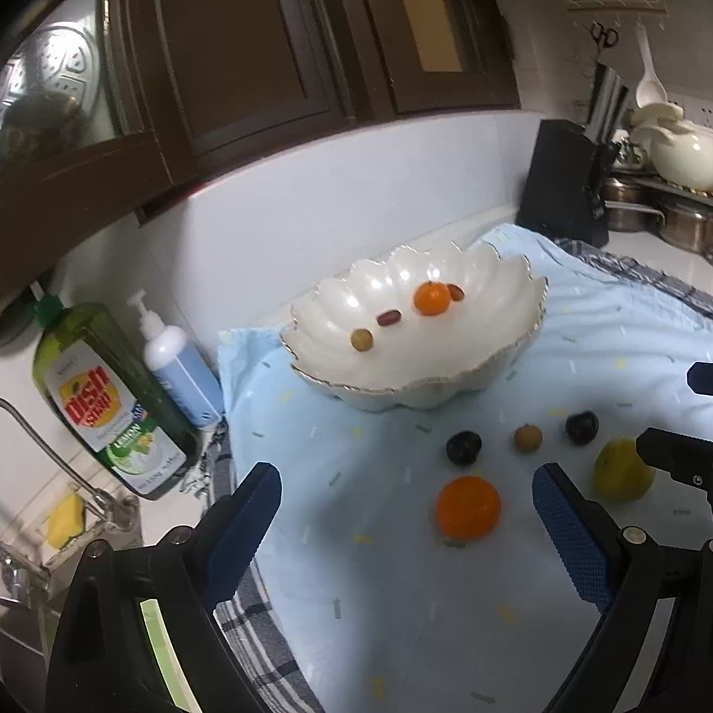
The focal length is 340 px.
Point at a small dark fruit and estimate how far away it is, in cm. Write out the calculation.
Location: (463, 446)
Edges: (445, 448), (480, 448)
Size in pixels = 480 - 445 = 35 px
Physical size ≈ 2.8 cm
Distance = focal length * physical size / size in pixels = 340 * 2.8 / 35 = 27.2 cm
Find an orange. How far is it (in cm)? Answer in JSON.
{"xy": [469, 503], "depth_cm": 20.5}
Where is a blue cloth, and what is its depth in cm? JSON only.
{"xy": [390, 617], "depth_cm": 17.9}
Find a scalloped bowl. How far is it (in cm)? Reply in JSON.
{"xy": [420, 362], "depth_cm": 36.0}
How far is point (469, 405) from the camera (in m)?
0.31
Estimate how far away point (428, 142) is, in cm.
42.8
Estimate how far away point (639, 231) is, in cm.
54.4
